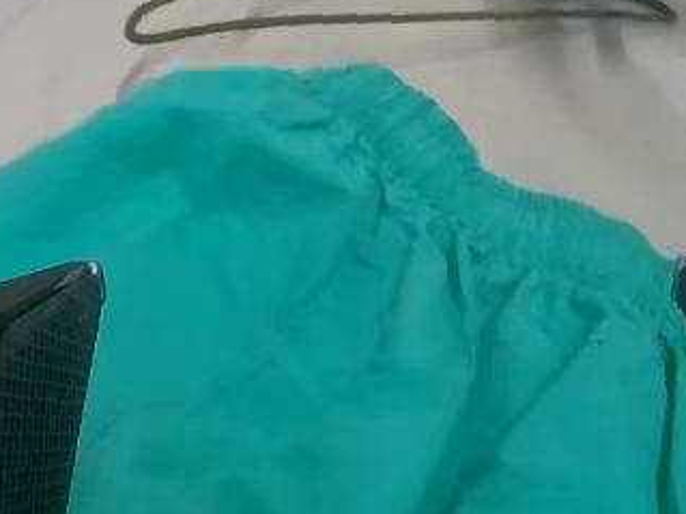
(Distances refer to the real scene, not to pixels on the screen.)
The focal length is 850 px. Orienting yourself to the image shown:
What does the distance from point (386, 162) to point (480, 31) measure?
154mm

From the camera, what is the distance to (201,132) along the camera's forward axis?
24.8 centimetres

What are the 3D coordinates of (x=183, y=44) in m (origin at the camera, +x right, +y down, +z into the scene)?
(-0.070, -0.093, 0.366)

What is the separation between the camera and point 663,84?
0.36m

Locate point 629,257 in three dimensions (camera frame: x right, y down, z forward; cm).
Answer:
(8.2, 0.0, 24.6)

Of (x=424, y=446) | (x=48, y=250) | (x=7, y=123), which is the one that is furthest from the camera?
(x=7, y=123)

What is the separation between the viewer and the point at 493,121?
33.2cm

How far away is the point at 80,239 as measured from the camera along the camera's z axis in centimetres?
24.6

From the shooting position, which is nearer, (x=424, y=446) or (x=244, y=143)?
(x=424, y=446)

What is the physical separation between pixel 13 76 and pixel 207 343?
18.8 centimetres

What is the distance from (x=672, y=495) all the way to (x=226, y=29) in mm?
270

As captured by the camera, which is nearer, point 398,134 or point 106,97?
point 398,134

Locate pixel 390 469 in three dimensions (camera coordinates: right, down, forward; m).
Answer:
(0.010, 0.046, 0.186)

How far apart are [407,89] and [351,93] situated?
0.063 ft

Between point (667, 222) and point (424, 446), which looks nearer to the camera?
point (424, 446)

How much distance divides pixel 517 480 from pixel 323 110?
0.409 feet

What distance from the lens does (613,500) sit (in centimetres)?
18.9

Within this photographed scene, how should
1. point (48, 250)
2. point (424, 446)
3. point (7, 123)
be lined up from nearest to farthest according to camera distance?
point (424, 446), point (48, 250), point (7, 123)

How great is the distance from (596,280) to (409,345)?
0.196ft

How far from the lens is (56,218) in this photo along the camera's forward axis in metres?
0.25

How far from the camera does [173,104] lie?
249 millimetres

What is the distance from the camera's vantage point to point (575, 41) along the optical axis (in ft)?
1.26

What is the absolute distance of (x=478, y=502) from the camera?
182 mm
